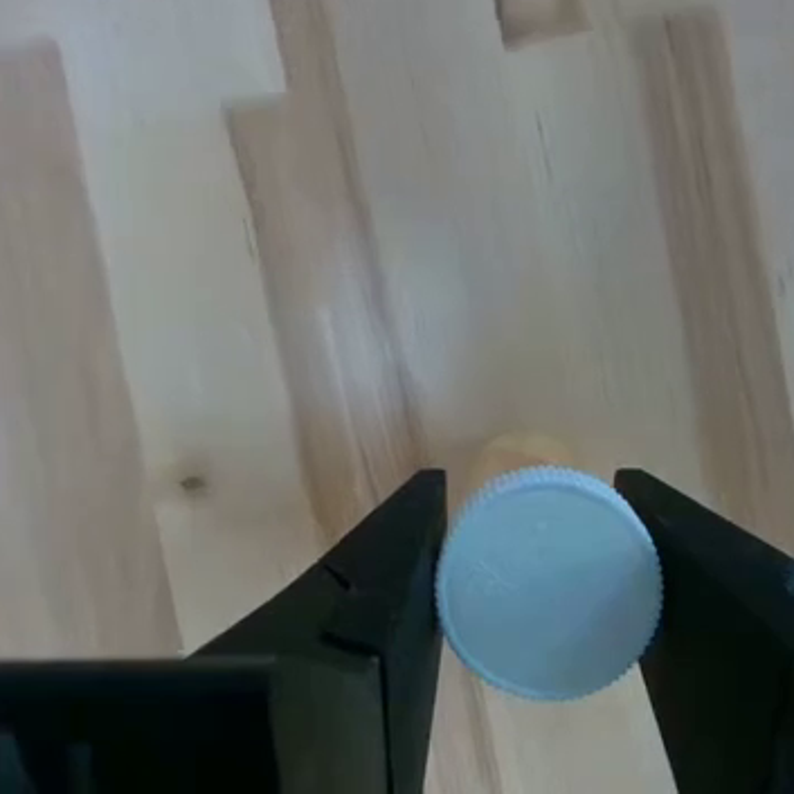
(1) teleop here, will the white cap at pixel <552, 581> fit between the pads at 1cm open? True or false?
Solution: false
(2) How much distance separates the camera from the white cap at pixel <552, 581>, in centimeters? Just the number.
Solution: 8.1
